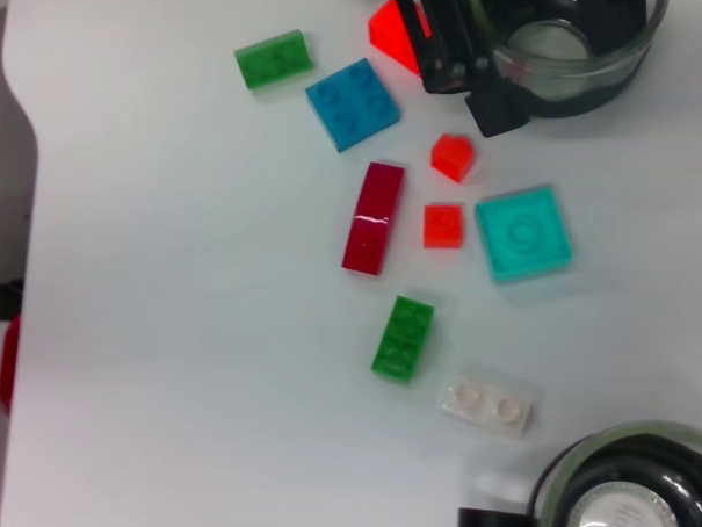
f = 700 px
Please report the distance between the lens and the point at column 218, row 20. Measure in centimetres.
about 34.7 cm

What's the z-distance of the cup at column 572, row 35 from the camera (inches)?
about 12.8 in

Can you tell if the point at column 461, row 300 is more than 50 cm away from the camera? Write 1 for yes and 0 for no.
0

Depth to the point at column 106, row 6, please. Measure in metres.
about 0.357 m

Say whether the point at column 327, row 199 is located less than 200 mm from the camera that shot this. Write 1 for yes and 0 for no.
0

